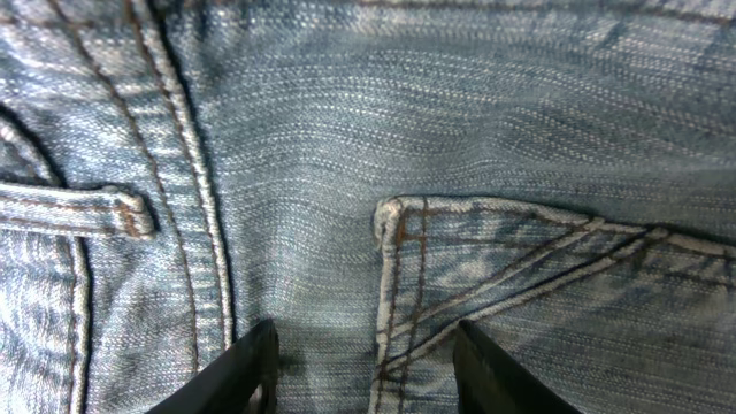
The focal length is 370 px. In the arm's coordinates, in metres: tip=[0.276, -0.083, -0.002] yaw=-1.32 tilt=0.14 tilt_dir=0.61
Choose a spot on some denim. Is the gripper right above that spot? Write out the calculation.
Denim: pixel (265, 114)
Spot straight below the gripper: (365, 335)
Gap right in the image ≈ -0.023 m
Gap up in the image ≈ 0.056 m
Image right, in the arm's axes = (cos(yaw), sin(yaw)) = (cos(-1.32), sin(-1.32)) = (0.248, -0.969)
Image up, in the arm's axes = (-sin(yaw), cos(yaw)) = (0.969, 0.248)
Move = gap right × image right + gap up × image up = -0.023 × (0.248, -0.969) + 0.056 × (0.969, 0.248) = (0.049, 0.036) m
New position = tip + move = (0.276, -0.083) + (0.049, 0.036) = (0.325, -0.047) m
Distance to move = √(0.049² + 0.036²) = 0.061 m
Lined up (within 0.02 m)? 0.061 ≥ 0.02, so no
